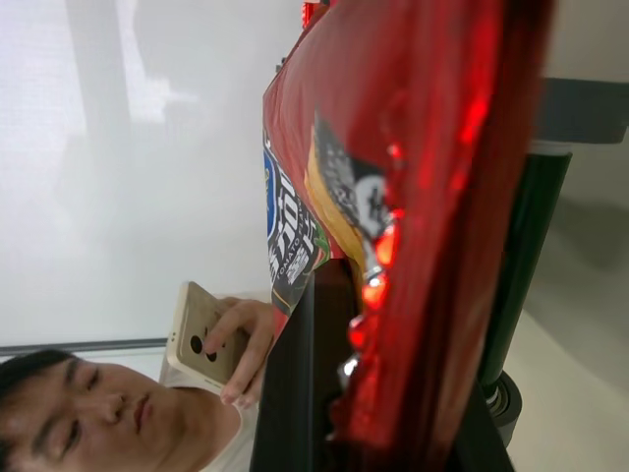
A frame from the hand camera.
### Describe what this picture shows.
A shiny red snack bag is held close to the camera, with a person holding a phone in the lower left and a pale wall or panel behind, all seen turned sideways.

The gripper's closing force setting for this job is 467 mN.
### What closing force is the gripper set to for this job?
The gripper's closing force is set to 467 mN.

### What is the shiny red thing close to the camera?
A snack bag

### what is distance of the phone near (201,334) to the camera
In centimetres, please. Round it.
About 33 centimeters

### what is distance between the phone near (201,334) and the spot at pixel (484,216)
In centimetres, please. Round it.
About 31 centimeters

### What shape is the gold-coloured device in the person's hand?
Rectangular with rounded corners

